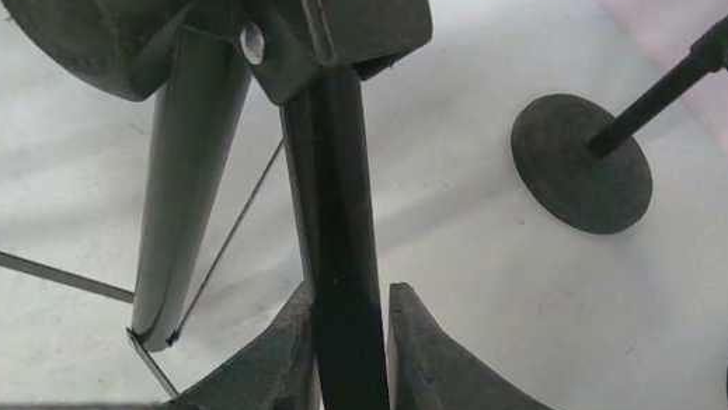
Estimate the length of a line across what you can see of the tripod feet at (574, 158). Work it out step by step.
Physical span ~ 10.9 cm
Opposite edges: (527, 108), (635, 222)
Apparent span = sqrt((635 - 527)**2 + (222 - 108)**2) = 157 px
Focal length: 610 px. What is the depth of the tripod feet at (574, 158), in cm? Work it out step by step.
Distance = focal length * physical span / apparent span = 610 * 10.9 / 157 = 42.4 cm
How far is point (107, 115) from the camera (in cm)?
32.7
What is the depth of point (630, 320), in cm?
38.9
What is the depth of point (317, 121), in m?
0.09
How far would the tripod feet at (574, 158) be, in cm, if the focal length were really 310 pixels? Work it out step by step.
Distance = focal length * physical span / apparent span = 310 * 10.9 / 157 = 21.5 cm
